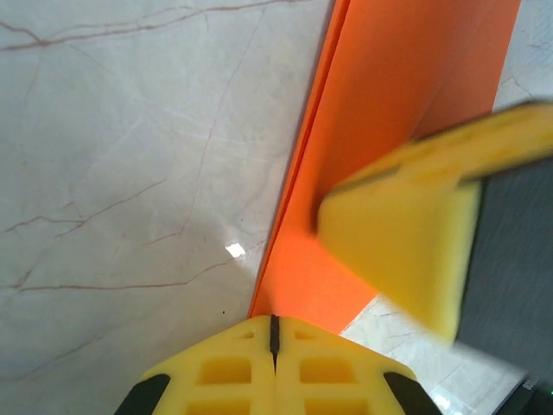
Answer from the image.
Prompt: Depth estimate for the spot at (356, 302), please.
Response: 11.7 centimeters

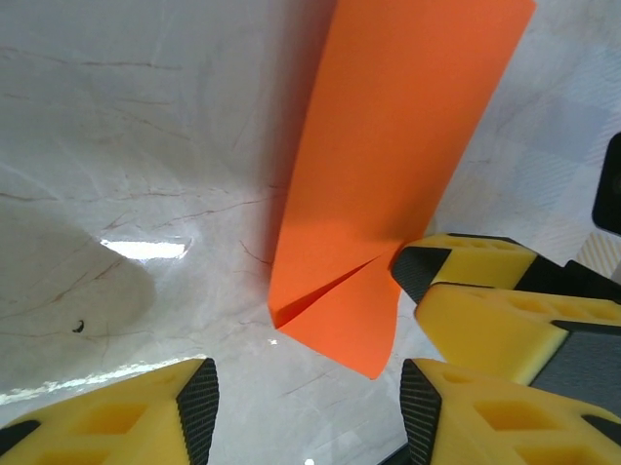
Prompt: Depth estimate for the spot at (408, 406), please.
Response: 8.9 centimeters

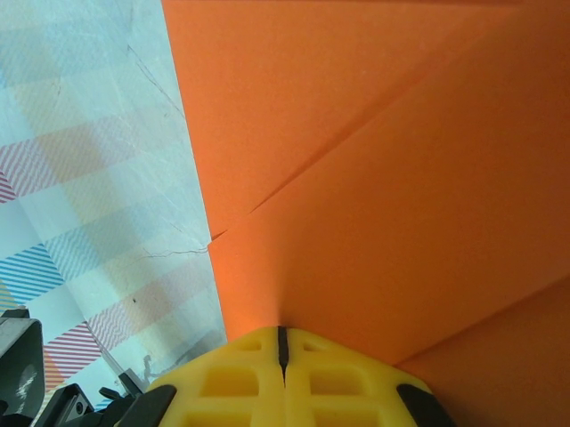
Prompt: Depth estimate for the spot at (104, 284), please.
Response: 28.9 centimeters

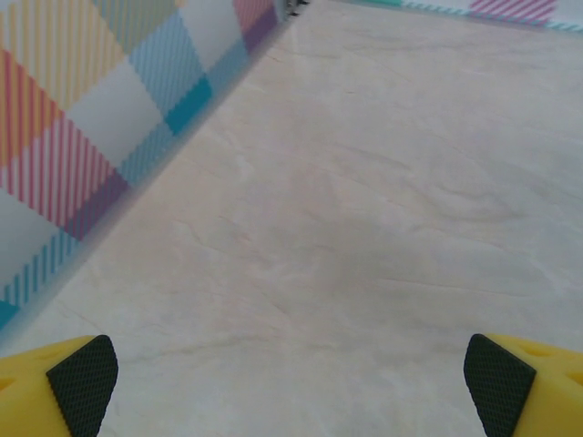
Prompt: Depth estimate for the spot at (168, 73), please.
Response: 42.0 centimeters

